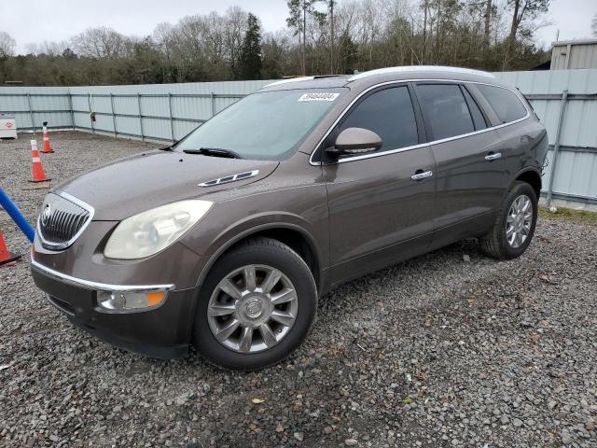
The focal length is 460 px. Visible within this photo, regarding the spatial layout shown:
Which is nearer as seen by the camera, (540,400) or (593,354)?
(540,400)

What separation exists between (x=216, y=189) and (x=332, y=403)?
4.59ft

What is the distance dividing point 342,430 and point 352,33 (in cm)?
4516

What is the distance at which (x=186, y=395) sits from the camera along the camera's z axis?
2.68 metres

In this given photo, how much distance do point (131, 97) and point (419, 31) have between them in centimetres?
2372

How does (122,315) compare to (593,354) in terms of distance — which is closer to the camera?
(122,315)

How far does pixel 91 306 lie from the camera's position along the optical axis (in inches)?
96.6

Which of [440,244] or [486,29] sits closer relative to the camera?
[440,244]

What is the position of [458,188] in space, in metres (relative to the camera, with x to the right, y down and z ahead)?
(1.38, -0.31, 3.93)

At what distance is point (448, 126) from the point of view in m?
3.93

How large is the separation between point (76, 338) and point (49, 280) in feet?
2.70

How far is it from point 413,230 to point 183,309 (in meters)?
2.01

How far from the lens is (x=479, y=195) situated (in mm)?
4180

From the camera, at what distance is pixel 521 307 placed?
12.4ft

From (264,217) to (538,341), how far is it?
7.15ft

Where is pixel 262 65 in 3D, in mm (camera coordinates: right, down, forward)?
(-4426, -19484, 56156)

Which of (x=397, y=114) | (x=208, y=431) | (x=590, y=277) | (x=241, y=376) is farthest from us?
(x=590, y=277)

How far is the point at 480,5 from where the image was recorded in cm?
3180

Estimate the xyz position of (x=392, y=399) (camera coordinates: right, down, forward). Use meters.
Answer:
(0.54, 1.02, 2.64)

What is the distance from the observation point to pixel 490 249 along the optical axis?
4676mm

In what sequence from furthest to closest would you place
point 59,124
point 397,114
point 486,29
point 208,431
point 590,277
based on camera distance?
point 486,29
point 59,124
point 590,277
point 397,114
point 208,431

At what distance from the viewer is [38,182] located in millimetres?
10062

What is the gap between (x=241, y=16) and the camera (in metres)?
64.9
